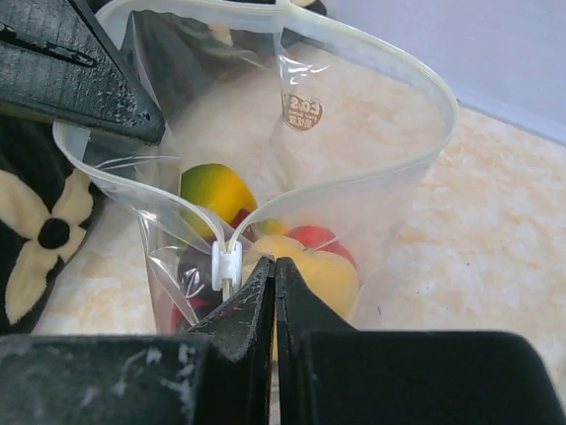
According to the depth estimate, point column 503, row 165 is 47.4 cm from the camera.
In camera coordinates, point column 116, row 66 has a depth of 14.8 cm.
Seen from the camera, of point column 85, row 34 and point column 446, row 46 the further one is point column 446, row 46.
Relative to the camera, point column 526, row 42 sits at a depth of 47.8 cm.
